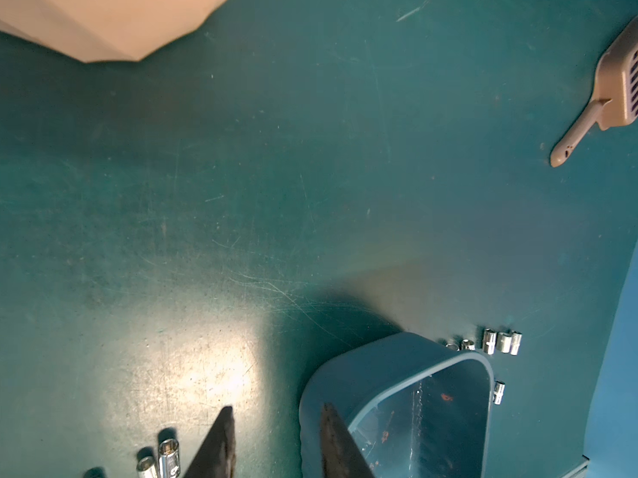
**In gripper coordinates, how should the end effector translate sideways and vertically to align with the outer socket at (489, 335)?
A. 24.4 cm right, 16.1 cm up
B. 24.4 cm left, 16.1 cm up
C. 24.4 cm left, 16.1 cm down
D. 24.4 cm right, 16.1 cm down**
D. 24.4 cm right, 16.1 cm down

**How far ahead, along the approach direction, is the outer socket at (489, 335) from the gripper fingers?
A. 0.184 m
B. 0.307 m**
A. 0.184 m

